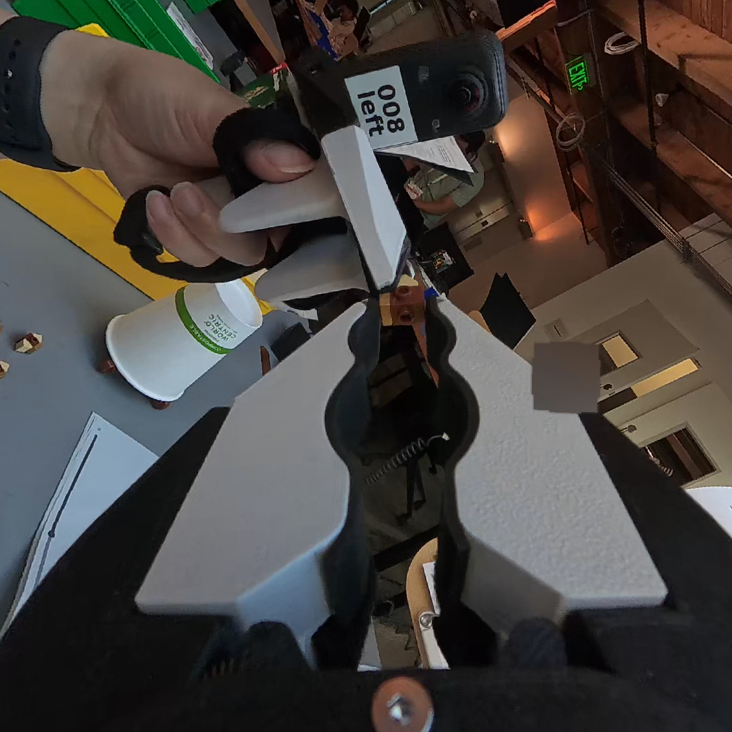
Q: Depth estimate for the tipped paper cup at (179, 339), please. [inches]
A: 18.2
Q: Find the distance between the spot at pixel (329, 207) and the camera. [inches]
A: 6.8
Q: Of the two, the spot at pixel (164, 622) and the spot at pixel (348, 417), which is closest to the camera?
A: spot at pixel (164, 622)
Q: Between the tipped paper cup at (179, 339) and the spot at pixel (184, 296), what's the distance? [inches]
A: 1.5
